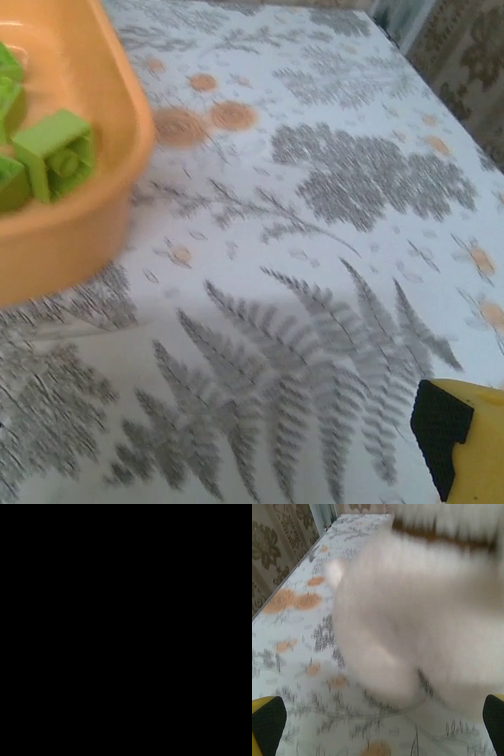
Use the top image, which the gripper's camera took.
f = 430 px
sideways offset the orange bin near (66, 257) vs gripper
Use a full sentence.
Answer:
The side offset from the fingertips to the orange bin near (66, 257) works out to 4.9cm to the left.
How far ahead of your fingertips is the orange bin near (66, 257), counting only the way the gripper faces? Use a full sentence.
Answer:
The forward offset of the orange bin near (66, 257) from the gripper's fingertips along the approach axis is 6.9cm.
